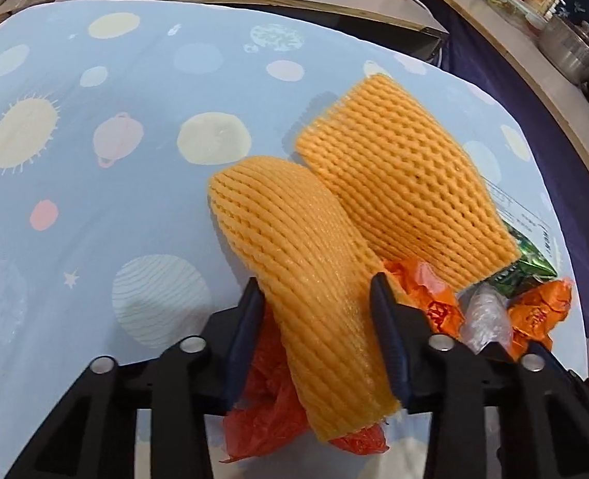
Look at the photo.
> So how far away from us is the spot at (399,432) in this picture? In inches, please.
5.6 in.
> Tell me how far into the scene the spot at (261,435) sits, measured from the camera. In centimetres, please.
10.5 cm.
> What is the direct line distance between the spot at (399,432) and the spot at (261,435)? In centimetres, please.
8.3 cm.
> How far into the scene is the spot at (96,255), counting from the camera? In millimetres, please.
141 mm.
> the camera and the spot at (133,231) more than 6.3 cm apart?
Yes.
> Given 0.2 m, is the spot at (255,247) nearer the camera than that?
Yes.
